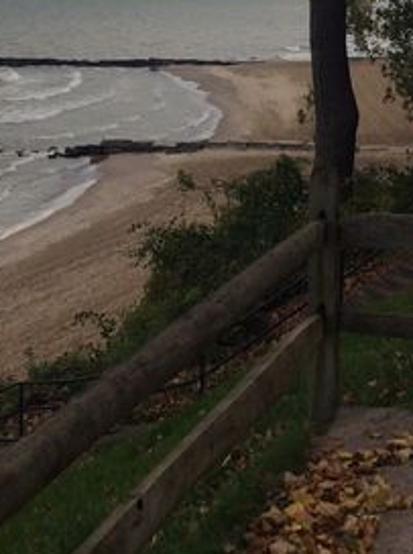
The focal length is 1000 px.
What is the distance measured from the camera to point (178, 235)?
17.7 m

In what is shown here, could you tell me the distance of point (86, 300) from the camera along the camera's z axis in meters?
25.3

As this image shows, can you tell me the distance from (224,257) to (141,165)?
3032 cm

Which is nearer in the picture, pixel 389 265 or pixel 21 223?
pixel 389 265

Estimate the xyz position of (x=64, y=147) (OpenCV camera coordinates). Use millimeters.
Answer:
(-7623, -6891, 52652)

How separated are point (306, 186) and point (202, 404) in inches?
323

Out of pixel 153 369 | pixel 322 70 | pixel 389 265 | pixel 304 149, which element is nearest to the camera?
pixel 153 369

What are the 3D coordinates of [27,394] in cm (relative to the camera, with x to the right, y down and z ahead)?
(-292, 187, 1652)

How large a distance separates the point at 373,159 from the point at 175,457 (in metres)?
39.0

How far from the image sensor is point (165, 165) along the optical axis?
46133mm

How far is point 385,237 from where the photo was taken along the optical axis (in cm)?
582

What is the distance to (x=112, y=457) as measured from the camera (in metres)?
9.44

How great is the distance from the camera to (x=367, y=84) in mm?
68442

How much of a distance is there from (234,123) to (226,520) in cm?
5672

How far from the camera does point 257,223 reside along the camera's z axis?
1675 cm

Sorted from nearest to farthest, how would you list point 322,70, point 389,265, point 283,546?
point 283,546
point 389,265
point 322,70

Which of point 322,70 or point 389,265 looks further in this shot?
point 322,70

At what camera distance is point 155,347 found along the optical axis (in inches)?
162

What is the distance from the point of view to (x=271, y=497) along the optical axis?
5553 millimetres

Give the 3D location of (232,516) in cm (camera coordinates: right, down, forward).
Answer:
(13, 120, 530)

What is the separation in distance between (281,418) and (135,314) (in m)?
10.4

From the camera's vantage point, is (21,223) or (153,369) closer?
(153,369)

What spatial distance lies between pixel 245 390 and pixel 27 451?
2083mm
